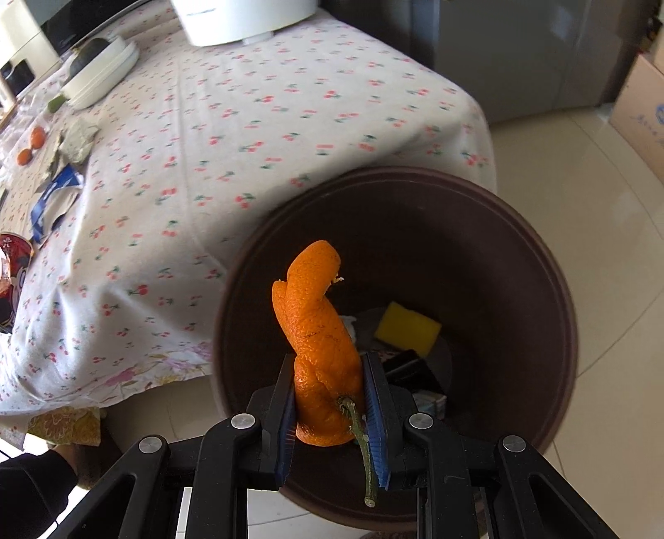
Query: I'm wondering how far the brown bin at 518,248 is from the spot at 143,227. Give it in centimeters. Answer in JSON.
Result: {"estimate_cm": 29.4}
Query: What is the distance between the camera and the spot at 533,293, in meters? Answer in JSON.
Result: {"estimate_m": 0.195}
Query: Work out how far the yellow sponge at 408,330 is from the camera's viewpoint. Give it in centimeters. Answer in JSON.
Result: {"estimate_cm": 40.0}
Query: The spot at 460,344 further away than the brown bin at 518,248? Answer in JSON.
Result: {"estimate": true}
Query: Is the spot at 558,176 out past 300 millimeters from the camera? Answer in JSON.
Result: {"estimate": true}
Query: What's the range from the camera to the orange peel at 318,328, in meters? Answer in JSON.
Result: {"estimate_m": 0.101}
